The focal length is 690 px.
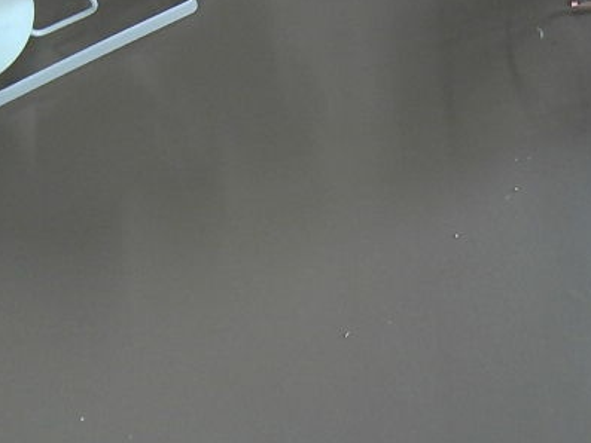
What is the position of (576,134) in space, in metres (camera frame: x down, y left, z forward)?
(-0.056, -0.182, 0.435)

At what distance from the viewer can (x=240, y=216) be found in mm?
436

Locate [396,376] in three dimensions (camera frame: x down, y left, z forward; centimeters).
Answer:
(9.5, -6.2, 41.9)

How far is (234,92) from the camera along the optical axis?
447mm

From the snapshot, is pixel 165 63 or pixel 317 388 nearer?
pixel 317 388

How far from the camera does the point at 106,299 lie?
1.419ft

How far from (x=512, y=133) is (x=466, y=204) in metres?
0.056

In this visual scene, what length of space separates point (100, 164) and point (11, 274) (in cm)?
8.5

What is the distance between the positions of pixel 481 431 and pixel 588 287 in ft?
0.367

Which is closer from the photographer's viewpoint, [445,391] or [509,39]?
[445,391]

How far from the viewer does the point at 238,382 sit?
42.3 cm

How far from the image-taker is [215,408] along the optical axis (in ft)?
1.382

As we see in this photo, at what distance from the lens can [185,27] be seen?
1.488ft

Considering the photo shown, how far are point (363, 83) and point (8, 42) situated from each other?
207 mm

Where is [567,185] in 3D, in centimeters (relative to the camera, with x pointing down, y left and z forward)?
(-2.3, -17.4, 43.1)

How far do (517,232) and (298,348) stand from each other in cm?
15.5

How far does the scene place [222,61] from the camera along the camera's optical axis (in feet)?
1.475

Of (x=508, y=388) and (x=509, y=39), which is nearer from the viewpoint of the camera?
(x=508, y=388)

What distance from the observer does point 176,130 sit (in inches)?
17.51

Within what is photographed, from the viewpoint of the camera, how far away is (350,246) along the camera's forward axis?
16.96 inches

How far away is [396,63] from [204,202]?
6.03 inches
